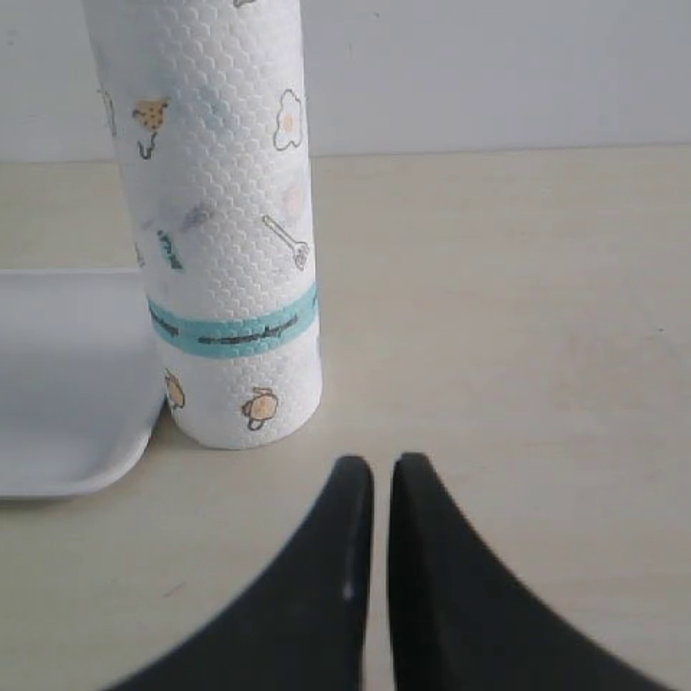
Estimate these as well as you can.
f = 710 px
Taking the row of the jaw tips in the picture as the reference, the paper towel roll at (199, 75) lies above it.
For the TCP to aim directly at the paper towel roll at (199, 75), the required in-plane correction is 7 cm left and 6 cm up.
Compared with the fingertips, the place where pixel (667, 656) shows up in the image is lower.
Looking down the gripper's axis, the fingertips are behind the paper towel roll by 18 cm.
